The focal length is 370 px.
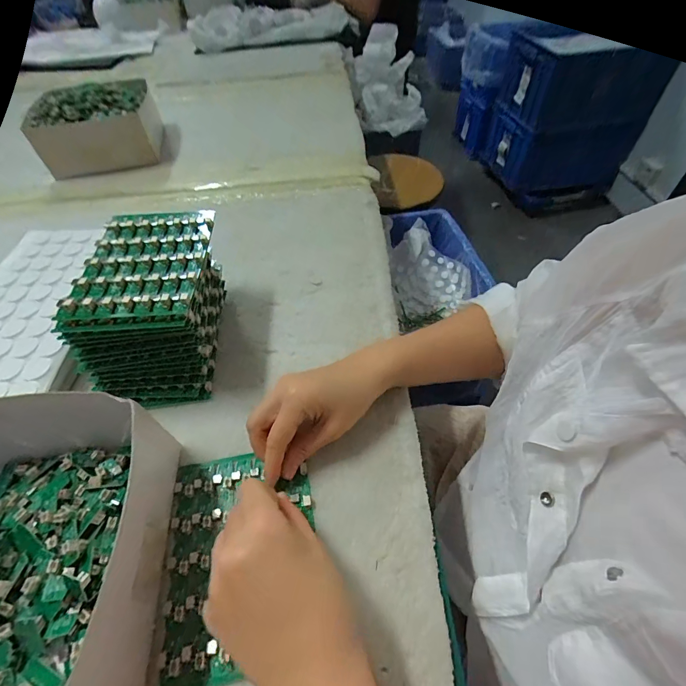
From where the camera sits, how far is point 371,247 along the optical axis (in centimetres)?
54.4

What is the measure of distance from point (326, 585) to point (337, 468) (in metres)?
0.123

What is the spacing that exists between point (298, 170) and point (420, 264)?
387 mm

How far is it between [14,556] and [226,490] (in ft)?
0.501

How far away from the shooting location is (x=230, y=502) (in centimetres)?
32.4

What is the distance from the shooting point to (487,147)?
2.074 m

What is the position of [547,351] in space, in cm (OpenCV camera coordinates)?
(17.8, 0.7, 32.1)

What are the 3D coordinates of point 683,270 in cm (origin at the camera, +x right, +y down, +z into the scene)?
(19.9, -4.2, 21.5)

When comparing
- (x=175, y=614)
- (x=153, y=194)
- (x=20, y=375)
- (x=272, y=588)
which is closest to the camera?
(x=272, y=588)

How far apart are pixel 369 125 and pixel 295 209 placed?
0.958m

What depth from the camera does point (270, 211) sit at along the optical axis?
0.595 m

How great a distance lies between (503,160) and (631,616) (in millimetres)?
2040

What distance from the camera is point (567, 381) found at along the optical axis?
29.9cm

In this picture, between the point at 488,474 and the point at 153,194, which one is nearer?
the point at 488,474

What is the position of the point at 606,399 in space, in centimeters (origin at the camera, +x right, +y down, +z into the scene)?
(18.4, 4.0, 25.7)

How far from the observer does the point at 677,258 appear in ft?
0.742

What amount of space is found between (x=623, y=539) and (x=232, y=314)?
42.7 centimetres

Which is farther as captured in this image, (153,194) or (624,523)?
(153,194)

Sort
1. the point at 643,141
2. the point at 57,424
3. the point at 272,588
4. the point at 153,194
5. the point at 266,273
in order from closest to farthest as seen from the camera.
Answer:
1. the point at 272,588
2. the point at 57,424
3. the point at 266,273
4. the point at 153,194
5. the point at 643,141

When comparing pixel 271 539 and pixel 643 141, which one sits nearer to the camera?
pixel 271 539

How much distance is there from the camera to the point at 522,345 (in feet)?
1.152

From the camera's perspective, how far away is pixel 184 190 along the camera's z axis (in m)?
0.634

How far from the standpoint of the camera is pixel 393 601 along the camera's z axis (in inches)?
10.90
